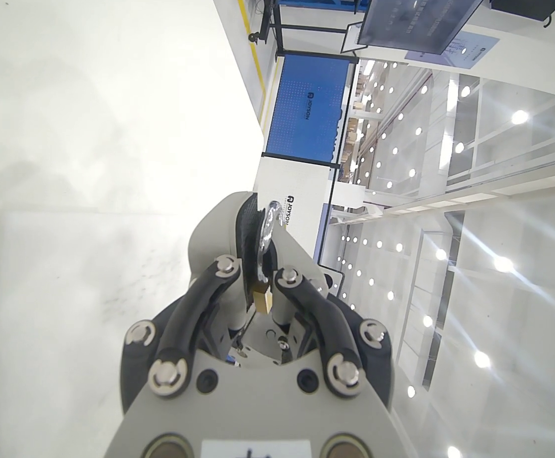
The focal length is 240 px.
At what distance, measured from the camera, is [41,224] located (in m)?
0.139

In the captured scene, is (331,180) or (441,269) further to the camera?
(441,269)

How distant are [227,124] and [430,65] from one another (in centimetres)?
389.0

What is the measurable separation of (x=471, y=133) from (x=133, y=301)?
6.466 meters

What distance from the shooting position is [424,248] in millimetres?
5749

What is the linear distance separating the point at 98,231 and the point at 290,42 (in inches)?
152.07

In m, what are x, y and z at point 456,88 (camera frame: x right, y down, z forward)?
(3.928, -3.060, 5.013)

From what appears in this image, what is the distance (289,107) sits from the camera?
10.643 feet

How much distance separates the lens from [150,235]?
10.19 inches

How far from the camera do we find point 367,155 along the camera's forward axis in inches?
283.36

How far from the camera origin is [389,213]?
21.222ft

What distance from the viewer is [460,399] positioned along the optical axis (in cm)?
476.6

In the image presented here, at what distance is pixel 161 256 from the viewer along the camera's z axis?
0.292 m

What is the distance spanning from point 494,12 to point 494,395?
5.891m

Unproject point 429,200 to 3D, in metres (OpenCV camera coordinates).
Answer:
(3.414, -0.631, 5.429)

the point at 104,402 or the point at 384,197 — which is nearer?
the point at 104,402

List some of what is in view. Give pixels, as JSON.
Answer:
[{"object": "padlock", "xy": [262, 301]}]

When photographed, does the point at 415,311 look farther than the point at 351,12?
Yes
